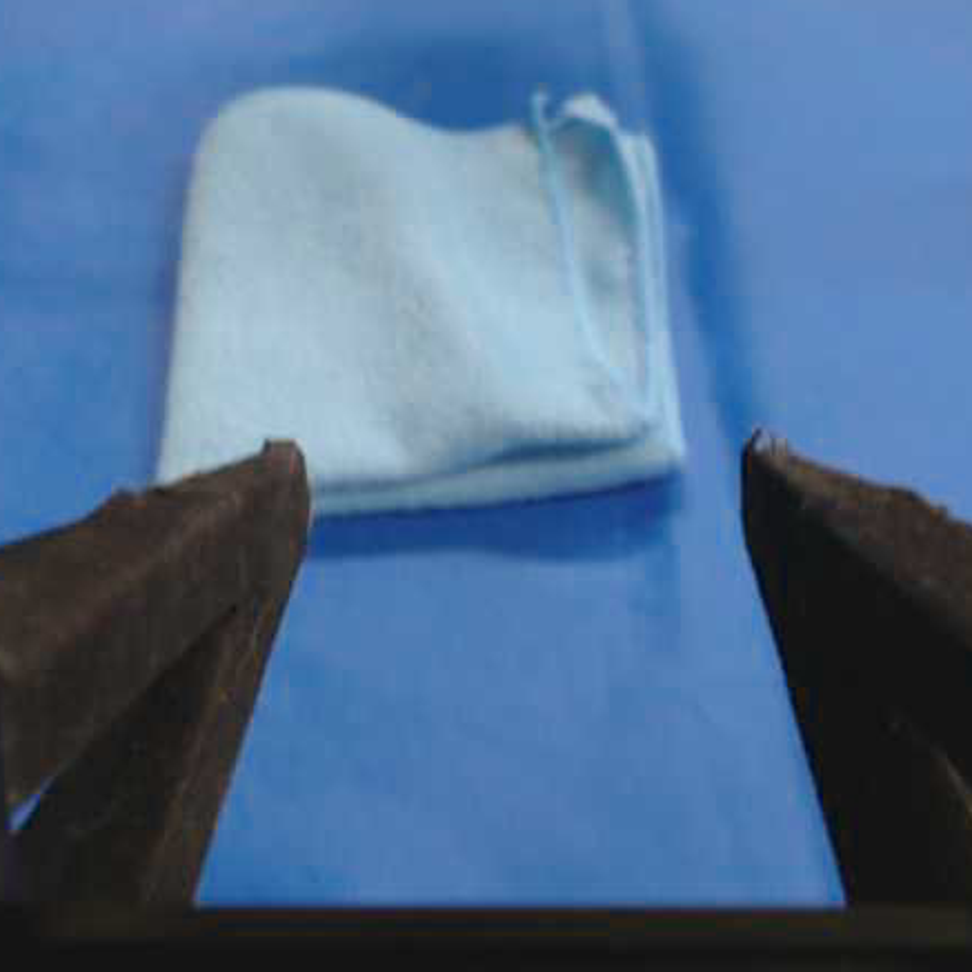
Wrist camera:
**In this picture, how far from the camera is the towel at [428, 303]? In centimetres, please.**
41.4 cm

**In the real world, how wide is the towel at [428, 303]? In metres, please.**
0.149 m

